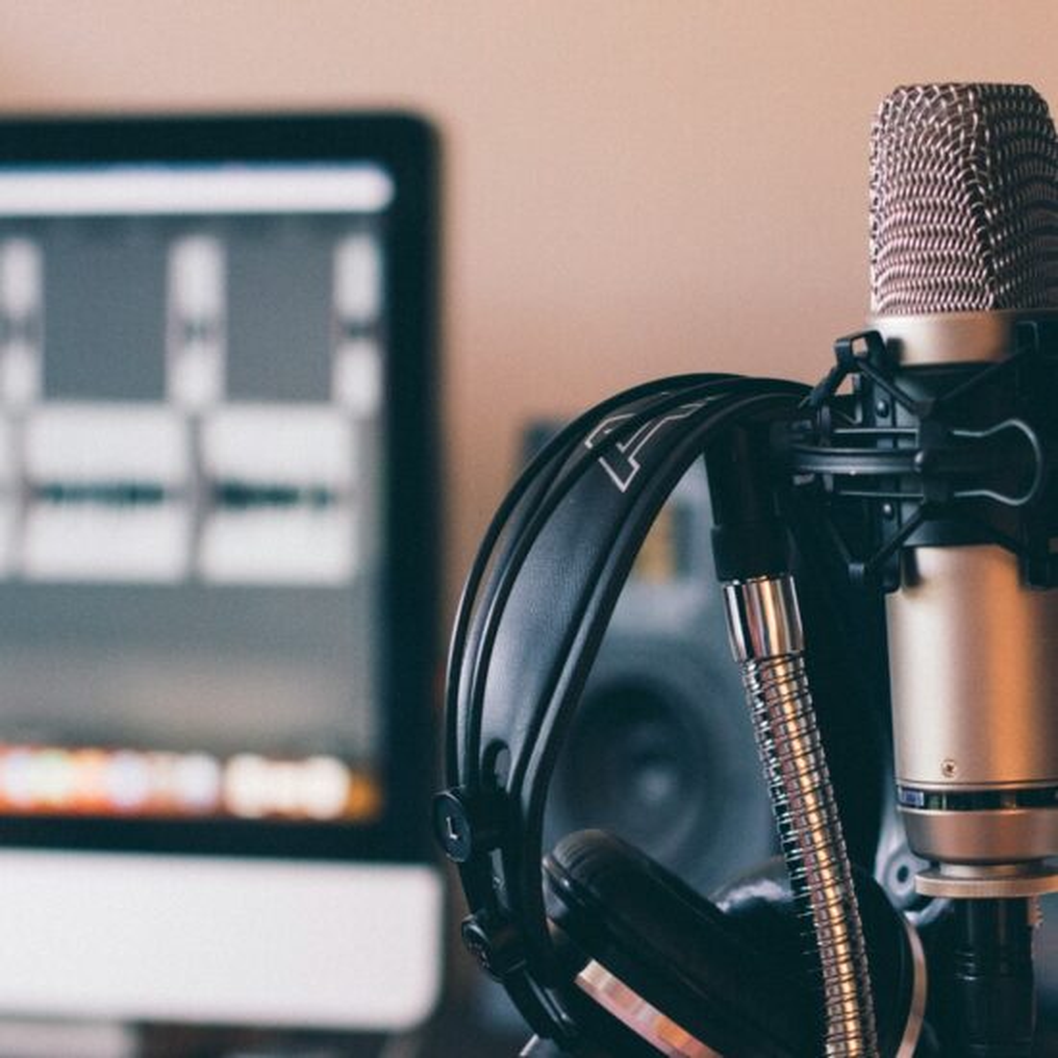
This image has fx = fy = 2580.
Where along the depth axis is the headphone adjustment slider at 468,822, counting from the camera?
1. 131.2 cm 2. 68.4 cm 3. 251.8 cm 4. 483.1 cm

2

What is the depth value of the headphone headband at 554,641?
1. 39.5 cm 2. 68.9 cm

2

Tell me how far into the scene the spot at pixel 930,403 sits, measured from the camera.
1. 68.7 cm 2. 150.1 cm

1

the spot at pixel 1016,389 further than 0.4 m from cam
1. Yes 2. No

1

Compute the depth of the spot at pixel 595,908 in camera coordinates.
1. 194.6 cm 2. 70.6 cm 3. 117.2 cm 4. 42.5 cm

2

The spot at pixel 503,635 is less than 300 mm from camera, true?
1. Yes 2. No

2

